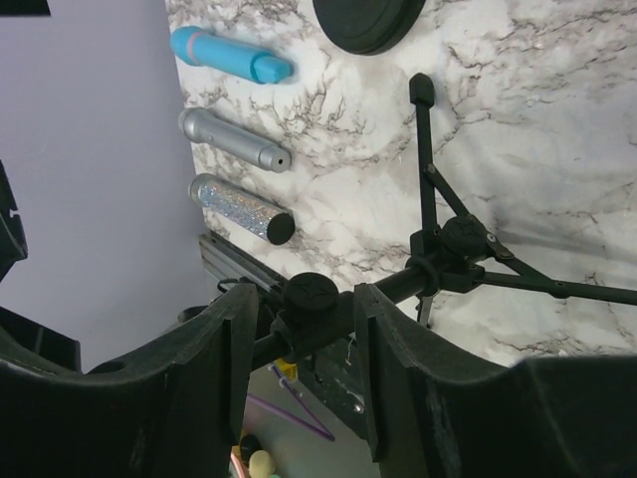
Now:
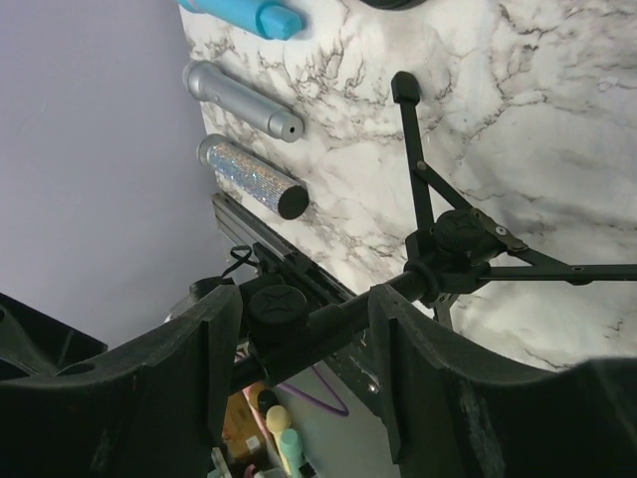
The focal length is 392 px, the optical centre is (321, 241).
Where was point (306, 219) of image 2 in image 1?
[292, 246]
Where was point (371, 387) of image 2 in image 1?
[357, 408]
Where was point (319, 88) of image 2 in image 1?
[305, 123]
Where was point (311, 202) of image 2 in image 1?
[296, 229]
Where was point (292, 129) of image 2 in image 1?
[280, 161]
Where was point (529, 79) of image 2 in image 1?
[475, 101]
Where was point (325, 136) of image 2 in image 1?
[310, 166]
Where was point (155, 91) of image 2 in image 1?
[150, 136]
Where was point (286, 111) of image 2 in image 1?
[274, 145]
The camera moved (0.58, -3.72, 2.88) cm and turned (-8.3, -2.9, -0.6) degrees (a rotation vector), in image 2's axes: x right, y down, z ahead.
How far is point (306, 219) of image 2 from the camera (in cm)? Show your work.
In image 1: (292, 246)
Lens distortion: small
Without the rotation = (292, 246) rotated by (8.3, 2.9, 0.6) degrees = (312, 189)
Parallax in y = 189 − 219 = -30 px
Pixels from centre = 189 − 241 = -52 px
Depth = (focal length × move down − pixels from centre × move ahead) / parallax = (392 × (-3.72) − (-52) × 2.88) / (-30) = (-1458.24 − (-149.76)) / (-30) = -1308.48 / (-30) = 43.6 cm
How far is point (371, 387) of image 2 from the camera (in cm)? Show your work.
In image 1: (357, 408)
Lens distortion: small
Without the rotation = (357, 408) rotated by (8.3, 2.9, 0.6) degrees = (374, 346)
Parallax in y = 346 − 387 = -41 px
Pixels from centre = 346 − 241 = 105 px
Depth = (focal length × move down − pixels from centre × move ahead) / parallax = (392 × (-3.72) − 105 × 2.88) / (-41) = (-1458.24 − 302.4) / (-41) = -1760.64 / (-41) = 42.9 cm
